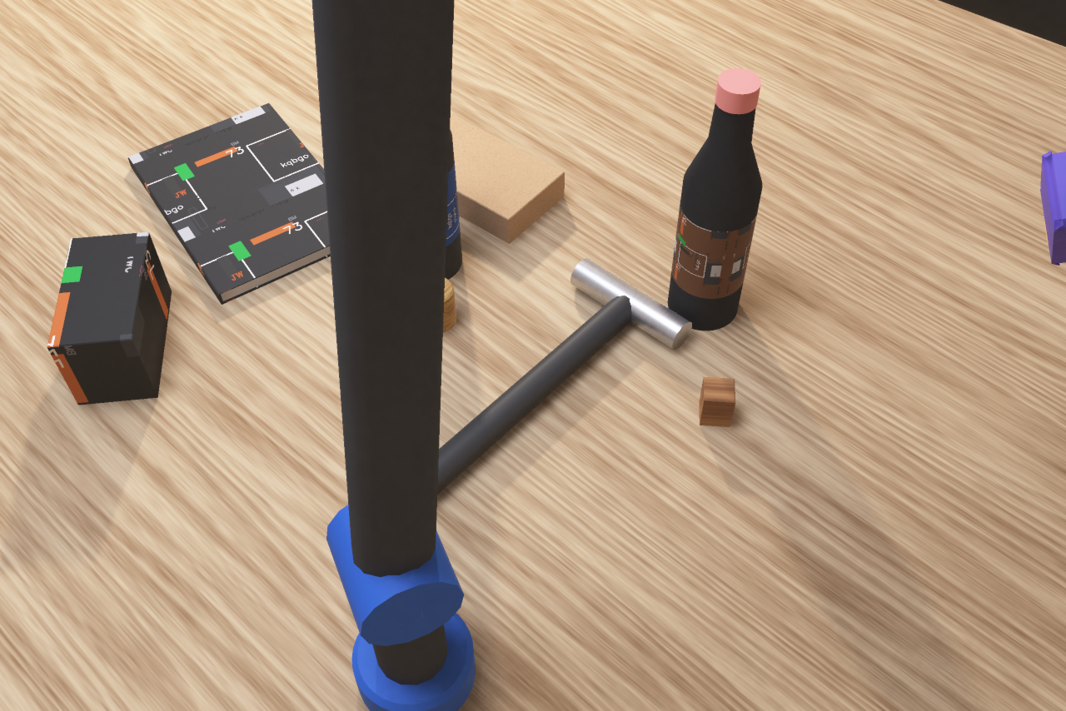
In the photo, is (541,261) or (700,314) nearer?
(700,314)

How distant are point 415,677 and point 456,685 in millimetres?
28

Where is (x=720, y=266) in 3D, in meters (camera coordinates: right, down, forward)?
(0.148, -0.070, 0.862)

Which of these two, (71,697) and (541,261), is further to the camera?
(541,261)

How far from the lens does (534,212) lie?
3.269ft

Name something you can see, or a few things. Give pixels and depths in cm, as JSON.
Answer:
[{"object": "bottle", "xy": [718, 210], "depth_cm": 81.6}, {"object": "book", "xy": [241, 200], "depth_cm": 101.0}]

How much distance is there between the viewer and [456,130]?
104.4 centimetres

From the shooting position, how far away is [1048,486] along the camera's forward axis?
820 mm

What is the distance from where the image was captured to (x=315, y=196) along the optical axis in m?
1.012

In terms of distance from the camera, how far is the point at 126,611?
76.1 cm

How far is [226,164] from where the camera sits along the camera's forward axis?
1042 millimetres

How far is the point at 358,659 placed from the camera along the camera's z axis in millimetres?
700

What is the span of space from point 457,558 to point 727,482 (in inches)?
8.28

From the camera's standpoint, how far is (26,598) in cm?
76.8

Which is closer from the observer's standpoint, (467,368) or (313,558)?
(313,558)

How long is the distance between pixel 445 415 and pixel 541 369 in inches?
3.32

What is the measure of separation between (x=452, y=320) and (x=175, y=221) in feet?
0.926

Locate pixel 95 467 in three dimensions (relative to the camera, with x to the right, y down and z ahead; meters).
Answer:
(-0.335, 0.086, 0.838)
